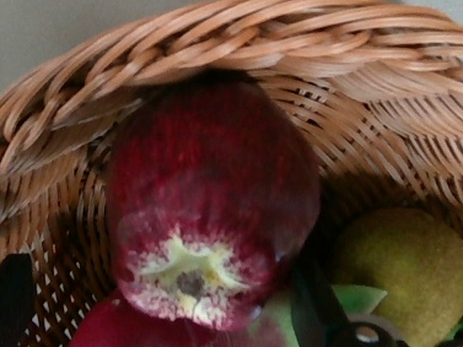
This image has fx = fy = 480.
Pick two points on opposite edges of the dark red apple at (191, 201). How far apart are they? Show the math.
Actual size ~ 6.3 cm
Opposite edges: (107, 201), (319, 201)
Size in the image = 319 - 107 = 212 px
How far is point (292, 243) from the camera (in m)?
0.131
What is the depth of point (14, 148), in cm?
13.6
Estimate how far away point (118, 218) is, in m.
0.129
